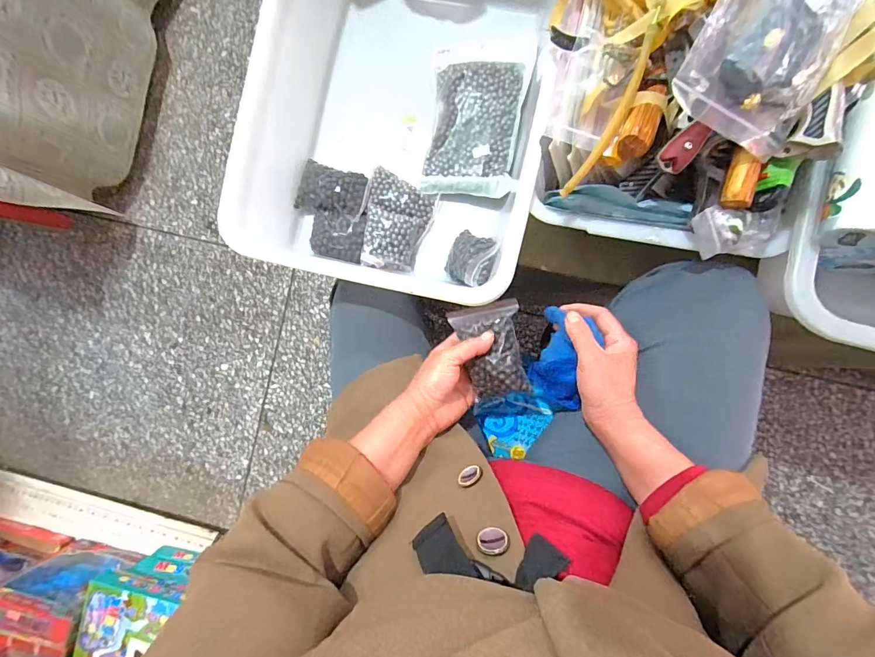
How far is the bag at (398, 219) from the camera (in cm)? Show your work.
Endpoints: (394, 174), (377, 268)
Physical size ≈ 13.4 cm
Apparent size = √((394 − 377)² + (268 − 174)²) = 96 px
Focal length ≈ 410 px
Distance from the camera = focal length × physical size / apparent size = 410 × 13.4 / 96 = 57.2 cm
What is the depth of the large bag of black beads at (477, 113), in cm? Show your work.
Endpoints: (487, 47), (468, 195)
Physical size ≈ 20.5 cm
Apparent size = √((487 − 468)² + (195 − 47)²) = 149 px
Distance from the camera = focal length × physical size / apparent size = 410 × 20.5 / 149 = 56.4 cm
